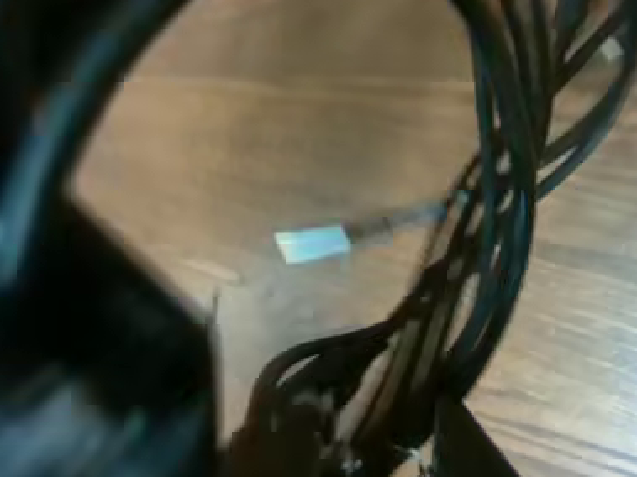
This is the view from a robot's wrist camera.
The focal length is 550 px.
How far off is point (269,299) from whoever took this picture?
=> 17.7 inches
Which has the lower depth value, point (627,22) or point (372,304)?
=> point (627,22)
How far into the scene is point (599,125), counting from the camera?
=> 8.3 inches
